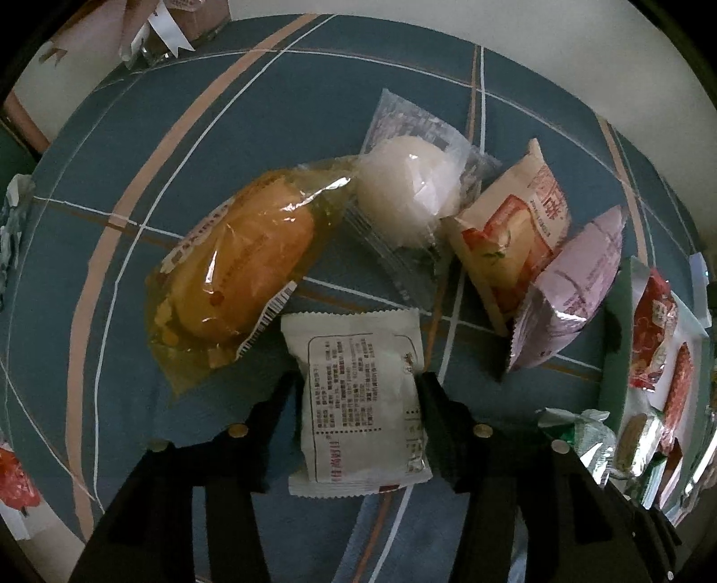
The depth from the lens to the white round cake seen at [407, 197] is 10.8 cm.
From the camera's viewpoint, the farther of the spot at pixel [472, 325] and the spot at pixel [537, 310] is the spot at pixel [472, 325].
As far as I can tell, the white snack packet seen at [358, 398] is 9.9 cm from the camera.
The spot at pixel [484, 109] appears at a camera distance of 16.7 cm.
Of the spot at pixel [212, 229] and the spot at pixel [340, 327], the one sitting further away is the spot at pixel [340, 327].
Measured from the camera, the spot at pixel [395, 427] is 9.8 cm away.
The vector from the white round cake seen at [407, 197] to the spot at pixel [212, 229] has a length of 7.9 cm.
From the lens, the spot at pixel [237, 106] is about 15.8 cm away.
